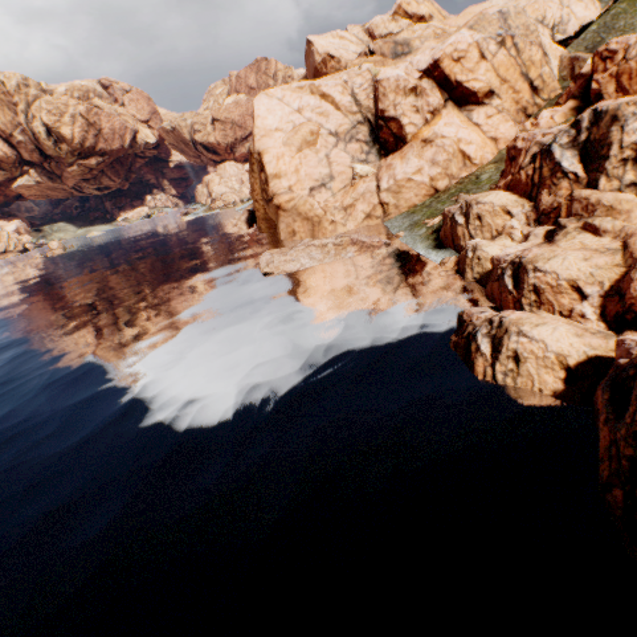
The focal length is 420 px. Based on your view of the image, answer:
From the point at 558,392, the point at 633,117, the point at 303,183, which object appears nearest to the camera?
the point at 558,392

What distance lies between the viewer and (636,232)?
19601 mm

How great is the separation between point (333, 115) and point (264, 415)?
52.0 m

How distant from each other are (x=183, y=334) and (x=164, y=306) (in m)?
9.31

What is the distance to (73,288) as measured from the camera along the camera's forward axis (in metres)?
58.9

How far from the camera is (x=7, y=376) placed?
3334 centimetres

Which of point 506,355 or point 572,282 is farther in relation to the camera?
point 572,282

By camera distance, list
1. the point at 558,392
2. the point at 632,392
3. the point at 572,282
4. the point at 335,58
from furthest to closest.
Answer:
the point at 335,58 → the point at 572,282 → the point at 558,392 → the point at 632,392

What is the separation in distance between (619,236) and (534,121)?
3923 cm

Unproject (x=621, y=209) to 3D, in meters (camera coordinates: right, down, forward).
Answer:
(16.87, -6.03, 21.82)

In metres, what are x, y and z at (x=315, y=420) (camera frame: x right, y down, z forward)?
(-0.04, 4.32, 18.79)

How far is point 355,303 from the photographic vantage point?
97.4 ft

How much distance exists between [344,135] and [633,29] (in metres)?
44.6

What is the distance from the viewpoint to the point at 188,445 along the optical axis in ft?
64.3

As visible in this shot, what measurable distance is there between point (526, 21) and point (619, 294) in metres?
57.3

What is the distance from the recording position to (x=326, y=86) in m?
58.5

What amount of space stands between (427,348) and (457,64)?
1918 inches

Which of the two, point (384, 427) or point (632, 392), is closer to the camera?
point (632, 392)

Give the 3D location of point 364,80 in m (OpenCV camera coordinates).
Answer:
(6.85, -35.05, 59.02)

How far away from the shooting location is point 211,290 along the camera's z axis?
41640 millimetres

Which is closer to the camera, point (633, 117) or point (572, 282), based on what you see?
point (572, 282)

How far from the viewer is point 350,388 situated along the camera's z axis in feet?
66.7

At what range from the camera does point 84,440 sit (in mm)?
22313
